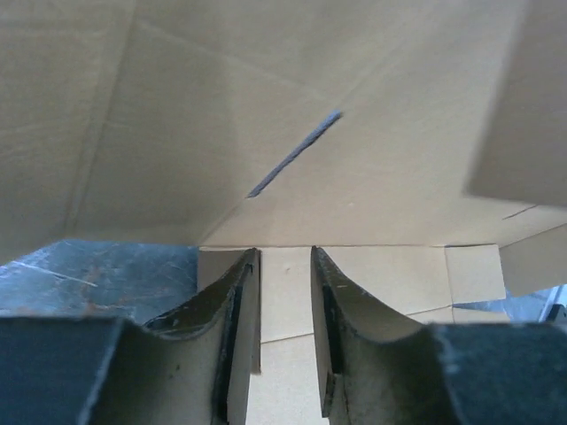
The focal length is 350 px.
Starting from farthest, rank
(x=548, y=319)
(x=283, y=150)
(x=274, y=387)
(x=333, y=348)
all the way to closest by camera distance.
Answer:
1. (x=548, y=319)
2. (x=274, y=387)
3. (x=283, y=150)
4. (x=333, y=348)

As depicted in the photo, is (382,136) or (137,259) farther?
(137,259)

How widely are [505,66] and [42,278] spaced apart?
20.5 centimetres

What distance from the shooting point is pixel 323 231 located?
0.222m

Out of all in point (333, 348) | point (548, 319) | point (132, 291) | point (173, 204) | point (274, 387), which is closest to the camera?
point (333, 348)

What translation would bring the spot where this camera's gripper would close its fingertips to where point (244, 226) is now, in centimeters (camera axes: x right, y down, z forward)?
(-2.2, -1.2, 4.0)

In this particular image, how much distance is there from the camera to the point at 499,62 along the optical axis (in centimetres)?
10.8

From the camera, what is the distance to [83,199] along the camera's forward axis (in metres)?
0.132

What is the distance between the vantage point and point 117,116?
97 mm

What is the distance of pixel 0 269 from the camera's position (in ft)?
0.495

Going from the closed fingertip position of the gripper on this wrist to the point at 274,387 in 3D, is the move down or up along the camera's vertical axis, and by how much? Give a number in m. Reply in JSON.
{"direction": "down", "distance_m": 0.088}

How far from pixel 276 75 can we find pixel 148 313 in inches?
5.62

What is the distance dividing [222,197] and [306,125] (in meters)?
0.056

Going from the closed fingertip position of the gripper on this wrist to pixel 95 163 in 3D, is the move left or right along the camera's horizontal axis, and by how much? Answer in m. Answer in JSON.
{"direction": "left", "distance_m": 0.061}

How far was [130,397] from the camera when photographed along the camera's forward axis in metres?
0.037

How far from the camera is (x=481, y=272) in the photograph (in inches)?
14.55

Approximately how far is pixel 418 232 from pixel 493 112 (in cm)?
14.9

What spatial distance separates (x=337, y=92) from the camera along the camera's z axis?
10.7cm

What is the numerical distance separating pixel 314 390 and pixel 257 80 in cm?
20.0

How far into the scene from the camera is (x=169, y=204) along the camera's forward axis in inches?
5.98

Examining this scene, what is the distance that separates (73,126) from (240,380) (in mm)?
83

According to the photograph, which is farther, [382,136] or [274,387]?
[274,387]

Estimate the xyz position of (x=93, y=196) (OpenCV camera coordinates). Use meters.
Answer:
(-0.075, -0.007, 0.132)

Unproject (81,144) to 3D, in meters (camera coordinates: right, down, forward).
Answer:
(-0.062, -0.021, 0.103)

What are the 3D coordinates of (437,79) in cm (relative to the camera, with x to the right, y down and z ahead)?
(4.8, -4.3, 11.1)

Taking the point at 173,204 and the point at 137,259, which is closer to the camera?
the point at 173,204

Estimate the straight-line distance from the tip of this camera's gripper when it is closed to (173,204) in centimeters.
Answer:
5.4
